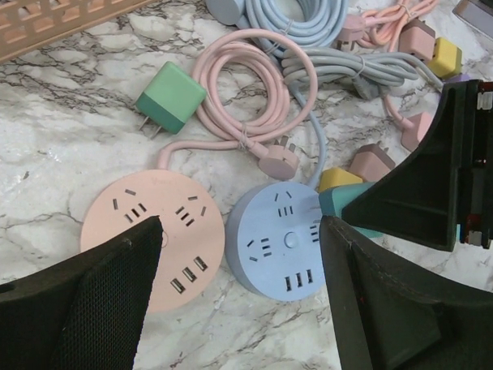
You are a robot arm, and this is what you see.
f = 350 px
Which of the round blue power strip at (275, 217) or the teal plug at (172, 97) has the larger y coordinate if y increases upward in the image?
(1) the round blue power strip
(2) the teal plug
(2) the teal plug
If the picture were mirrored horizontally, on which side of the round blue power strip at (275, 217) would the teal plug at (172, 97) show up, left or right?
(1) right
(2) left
(1) right
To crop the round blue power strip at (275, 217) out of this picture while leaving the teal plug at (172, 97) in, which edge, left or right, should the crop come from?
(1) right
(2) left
(1) right
